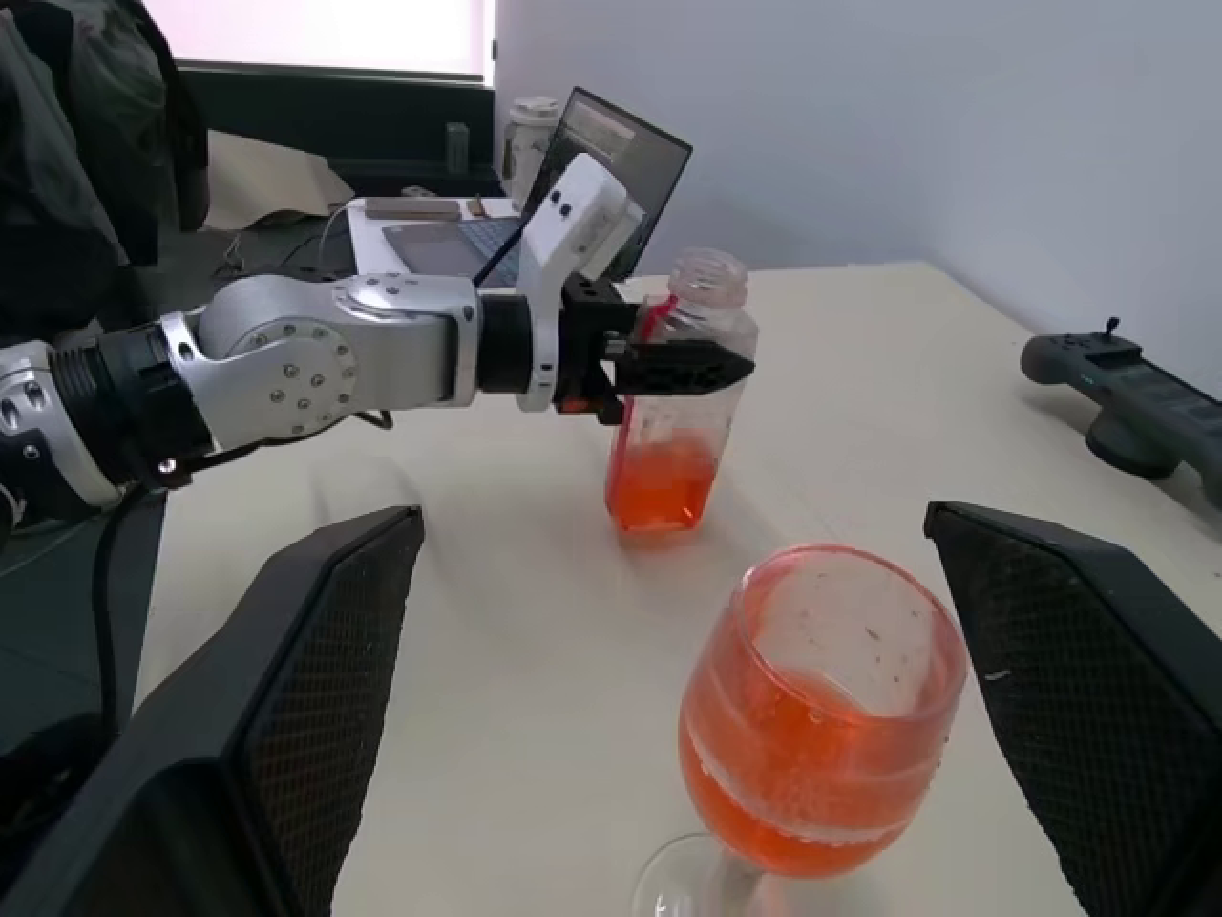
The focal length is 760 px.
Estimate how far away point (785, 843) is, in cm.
19.4
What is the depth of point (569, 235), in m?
0.32
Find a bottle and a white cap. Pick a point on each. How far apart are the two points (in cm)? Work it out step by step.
Bottle: at (673, 440), depth ≈ 39.8 cm
White cap: at (537, 113), depth ≈ 114.2 cm
Gap in the image plane ≈ 53.4 cm
Depth gap = 114.2 - 39.8 = 74.4 cm
Straight-line distance = √(gap in the image plane² + depth gap²) = √(53.4² + 74.4²) = 91.6 cm
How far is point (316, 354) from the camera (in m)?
0.30
